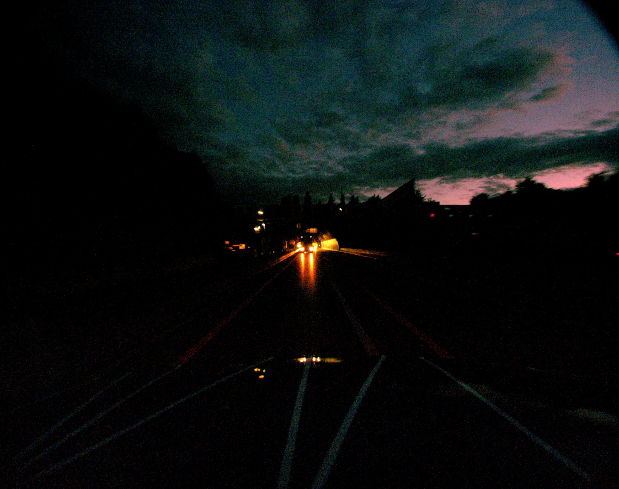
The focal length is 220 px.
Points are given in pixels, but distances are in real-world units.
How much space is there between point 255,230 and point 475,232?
40045 mm

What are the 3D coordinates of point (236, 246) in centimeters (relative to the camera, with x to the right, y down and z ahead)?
(-706, -8, 2065)

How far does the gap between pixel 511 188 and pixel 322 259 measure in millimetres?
52020

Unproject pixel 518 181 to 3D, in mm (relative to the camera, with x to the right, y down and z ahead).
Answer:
(46032, -14469, 48095)

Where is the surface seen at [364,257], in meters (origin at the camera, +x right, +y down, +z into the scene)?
(6.11, 1.15, 24.76)

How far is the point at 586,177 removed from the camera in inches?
1424

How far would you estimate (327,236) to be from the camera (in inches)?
2643

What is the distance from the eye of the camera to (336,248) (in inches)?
2048

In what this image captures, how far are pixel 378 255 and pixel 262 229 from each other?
30.1 metres

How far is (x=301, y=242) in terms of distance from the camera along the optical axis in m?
45.3

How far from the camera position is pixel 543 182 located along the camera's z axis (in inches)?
1848

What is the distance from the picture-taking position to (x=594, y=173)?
3881 centimetres

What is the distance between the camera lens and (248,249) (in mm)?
27005

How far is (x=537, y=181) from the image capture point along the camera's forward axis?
4646 cm

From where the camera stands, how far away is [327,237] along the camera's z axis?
6858 cm
